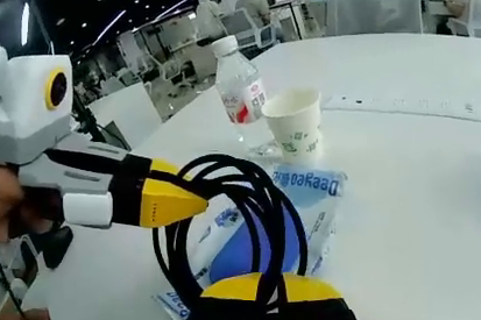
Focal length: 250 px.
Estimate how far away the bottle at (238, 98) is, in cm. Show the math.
Physical span ≈ 5.9 cm
Edges: (223, 105), (263, 89)
Apparent span = √((263 − 223)² + (105 − 89)²) = 43 px
Depth = focal length × physical span / apparent span = 250 × 5.9 / 43 = 34.3 cm
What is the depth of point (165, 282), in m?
0.248
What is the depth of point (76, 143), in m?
0.145
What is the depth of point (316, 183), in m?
0.279
